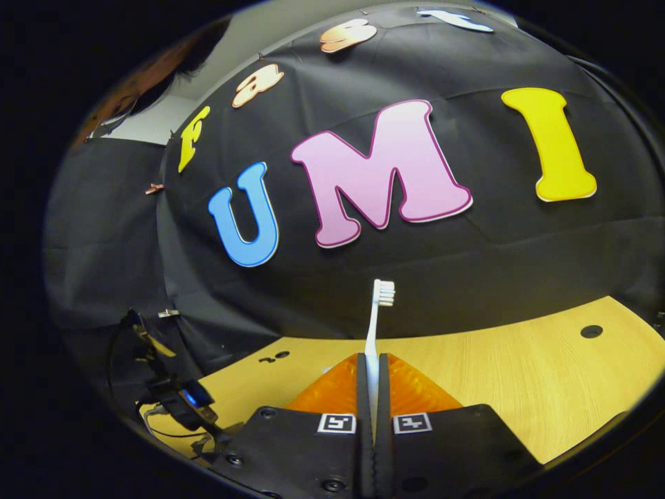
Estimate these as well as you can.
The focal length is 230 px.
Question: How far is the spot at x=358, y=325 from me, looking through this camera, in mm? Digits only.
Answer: 581

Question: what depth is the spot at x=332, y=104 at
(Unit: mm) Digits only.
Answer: 443

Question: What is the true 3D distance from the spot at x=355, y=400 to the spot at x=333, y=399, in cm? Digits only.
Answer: 1.0

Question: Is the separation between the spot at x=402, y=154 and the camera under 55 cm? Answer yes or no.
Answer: Yes.

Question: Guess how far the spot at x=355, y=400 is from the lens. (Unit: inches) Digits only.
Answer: 3.2

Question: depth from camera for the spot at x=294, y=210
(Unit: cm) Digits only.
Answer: 54.7

